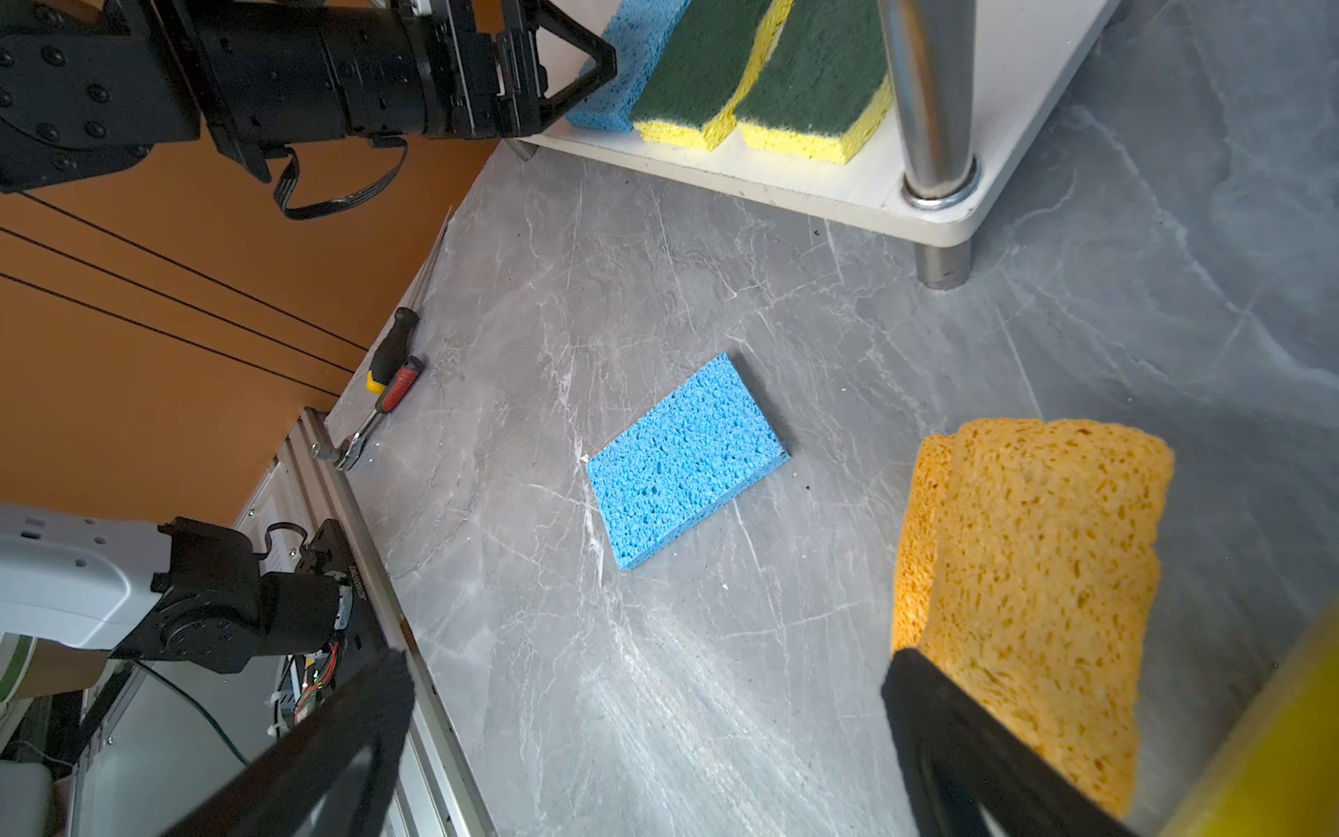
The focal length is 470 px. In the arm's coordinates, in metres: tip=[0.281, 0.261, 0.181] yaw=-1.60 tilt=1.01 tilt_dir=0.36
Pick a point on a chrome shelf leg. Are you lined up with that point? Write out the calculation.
Chrome shelf leg: at (932, 109)
Spot straight below the gripper: (829, 652)
Offset right in the image ≈ 0.086 m
Offset up in the image ≈ 0.166 m
Image right, in the arm's axes = (cos(yaw), sin(yaw)) = (cos(-1.60), sin(-1.60)) = (-0.029, -1.000)
Image up, in the arm's axes = (-sin(yaw), cos(yaw)) = (1.000, -0.029)
Move = offset right × image right + offset up × image up = 0.086 × (-0.029, -1.000) + 0.166 × (1.000, -0.029) = (0.164, -0.091) m
Target = tip + move = (0.281, 0.261) + (0.164, -0.091) = (0.445, 0.170) m
Length of the move = √(0.164² + (-0.091)²) = 0.188 m
Lined up (within 0.02 m)? 0.188 ≥ 0.02, so no
